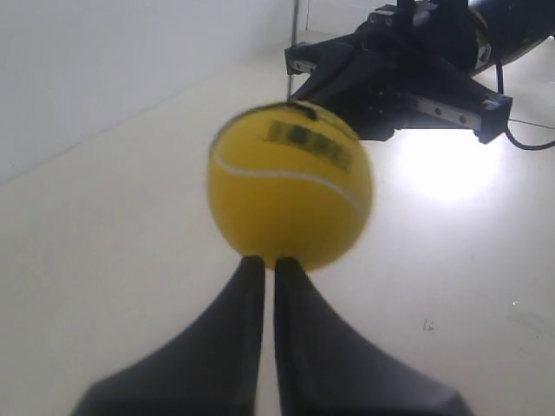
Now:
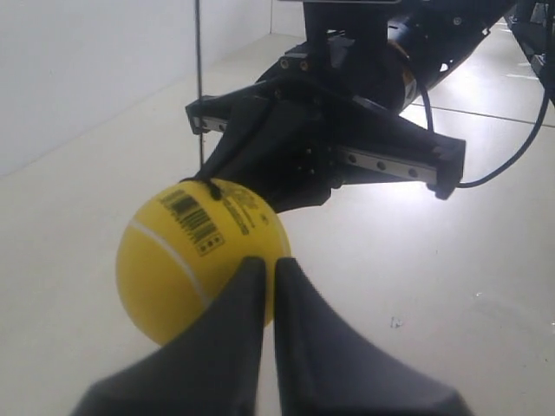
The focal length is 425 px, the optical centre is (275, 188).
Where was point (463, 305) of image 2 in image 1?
[499, 312]
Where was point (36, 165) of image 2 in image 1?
[78, 150]
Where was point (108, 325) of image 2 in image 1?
[146, 307]
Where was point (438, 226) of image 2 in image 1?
[474, 231]
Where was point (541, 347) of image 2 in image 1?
out of view
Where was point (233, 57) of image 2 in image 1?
[269, 53]
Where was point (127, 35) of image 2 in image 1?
[169, 27]
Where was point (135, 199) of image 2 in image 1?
[172, 188]
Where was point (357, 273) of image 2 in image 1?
[391, 273]
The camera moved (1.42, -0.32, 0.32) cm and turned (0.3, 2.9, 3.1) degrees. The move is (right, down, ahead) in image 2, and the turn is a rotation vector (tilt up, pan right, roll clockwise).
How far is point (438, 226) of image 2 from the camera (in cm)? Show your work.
Same point in image 1: (474, 231)
Lens distortion: small
With the camera's turn undone = (474, 231) rotated by (-0.3, -2.9, -3.1) degrees = (450, 222)
Shift in x = 450 - 438 = 12 px
Pixels from centre = 450 - 275 = 175 px
Depth = (focal length · move right - pixels from centre · move ahead) / shift = (425 · 1.42 - 175 · 0.32) / 12 = (603.5 - 56) / 12 = 547.5 / 12 = 45.6 cm
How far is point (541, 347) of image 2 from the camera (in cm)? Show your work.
Same point in image 1: out of view, so can't triangulate
Estimated depth ≈ 32.8 cm
